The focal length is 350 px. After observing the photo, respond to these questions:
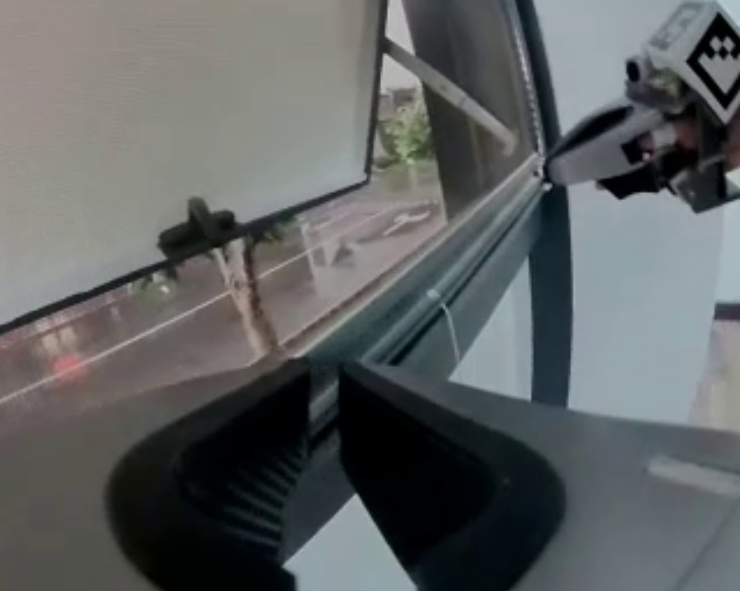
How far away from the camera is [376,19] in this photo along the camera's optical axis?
1.695 ft

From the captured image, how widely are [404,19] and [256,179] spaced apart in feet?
1.44

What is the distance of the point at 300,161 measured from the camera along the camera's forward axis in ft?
1.86

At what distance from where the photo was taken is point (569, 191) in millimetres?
559

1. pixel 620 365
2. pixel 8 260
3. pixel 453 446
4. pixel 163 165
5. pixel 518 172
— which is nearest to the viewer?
pixel 453 446

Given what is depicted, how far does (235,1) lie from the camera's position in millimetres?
327

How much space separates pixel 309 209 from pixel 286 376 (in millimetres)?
605

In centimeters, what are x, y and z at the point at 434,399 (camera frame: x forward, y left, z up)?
(8.8, -1.6, -2.6)

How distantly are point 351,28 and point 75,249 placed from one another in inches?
22.32

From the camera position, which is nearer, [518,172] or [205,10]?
[205,10]

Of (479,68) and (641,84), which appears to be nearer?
(641,84)

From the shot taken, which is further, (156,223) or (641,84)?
(156,223)

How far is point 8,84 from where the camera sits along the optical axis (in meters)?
0.19

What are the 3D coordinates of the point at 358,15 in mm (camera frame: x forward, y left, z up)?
(496, 9, 498)

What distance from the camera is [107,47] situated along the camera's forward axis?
0.25 m

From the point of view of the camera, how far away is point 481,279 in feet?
1.03

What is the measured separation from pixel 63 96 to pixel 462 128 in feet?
2.09

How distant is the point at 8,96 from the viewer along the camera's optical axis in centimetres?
19.6

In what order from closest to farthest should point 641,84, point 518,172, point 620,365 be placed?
point 641,84 < point 518,172 < point 620,365

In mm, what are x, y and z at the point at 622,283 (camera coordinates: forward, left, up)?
(588, -458, -2)

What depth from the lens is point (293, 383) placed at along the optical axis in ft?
0.34

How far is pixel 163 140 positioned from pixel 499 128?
528mm

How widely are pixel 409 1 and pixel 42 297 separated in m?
0.77
